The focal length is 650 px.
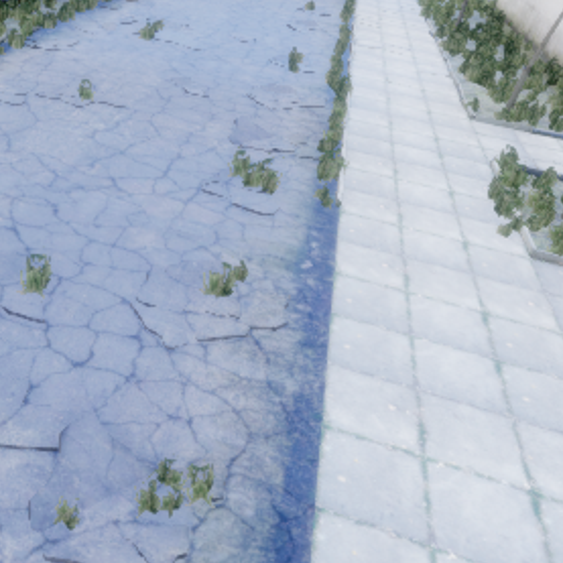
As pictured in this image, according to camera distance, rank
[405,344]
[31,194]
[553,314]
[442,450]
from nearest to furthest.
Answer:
[442,450] → [405,344] → [31,194] → [553,314]

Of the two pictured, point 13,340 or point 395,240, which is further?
point 395,240

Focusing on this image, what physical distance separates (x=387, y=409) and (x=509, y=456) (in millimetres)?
1205

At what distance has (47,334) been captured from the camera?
714 centimetres

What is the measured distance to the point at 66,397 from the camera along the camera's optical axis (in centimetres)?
651

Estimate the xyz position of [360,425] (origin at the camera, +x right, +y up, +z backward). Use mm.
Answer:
(722, -1416, -7363)

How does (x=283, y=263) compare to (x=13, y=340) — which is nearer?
(x=13, y=340)

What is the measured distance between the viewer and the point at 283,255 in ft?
32.1

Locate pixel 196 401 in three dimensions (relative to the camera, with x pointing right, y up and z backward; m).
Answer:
(-0.93, -1.20, -6.98)

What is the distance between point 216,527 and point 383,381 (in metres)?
2.89

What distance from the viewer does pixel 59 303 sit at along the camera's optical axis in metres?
7.61

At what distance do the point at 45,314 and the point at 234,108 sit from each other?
862 cm

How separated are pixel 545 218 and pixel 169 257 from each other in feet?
23.3

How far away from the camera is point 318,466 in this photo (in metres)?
6.76

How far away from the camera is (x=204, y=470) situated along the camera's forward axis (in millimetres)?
5891

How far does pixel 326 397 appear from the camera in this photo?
298 inches

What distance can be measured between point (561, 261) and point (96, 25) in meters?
14.2

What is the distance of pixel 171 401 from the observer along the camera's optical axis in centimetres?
688

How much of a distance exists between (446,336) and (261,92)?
899cm

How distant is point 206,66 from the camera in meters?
17.0

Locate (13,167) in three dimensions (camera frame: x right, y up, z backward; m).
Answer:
(-4.45, 1.87, -10.04)

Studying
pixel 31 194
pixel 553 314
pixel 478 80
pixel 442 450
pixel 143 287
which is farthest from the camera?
pixel 478 80

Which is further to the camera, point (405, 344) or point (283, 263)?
point (283, 263)
